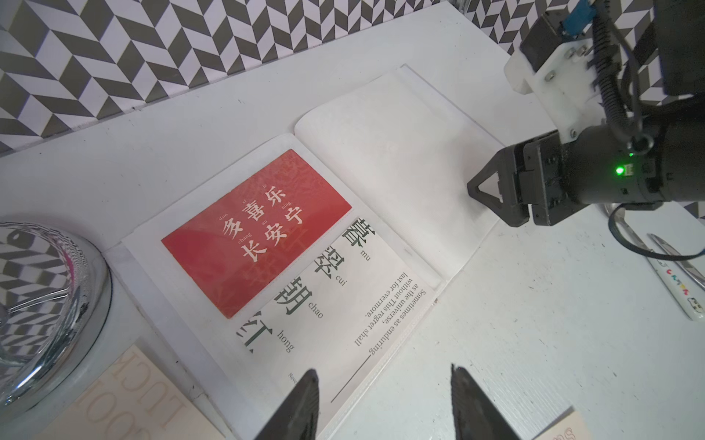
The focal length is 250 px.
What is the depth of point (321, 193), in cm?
27.7
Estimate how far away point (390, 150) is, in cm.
31.4
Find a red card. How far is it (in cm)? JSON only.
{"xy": [241, 242], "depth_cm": 24.5}
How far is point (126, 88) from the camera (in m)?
0.303
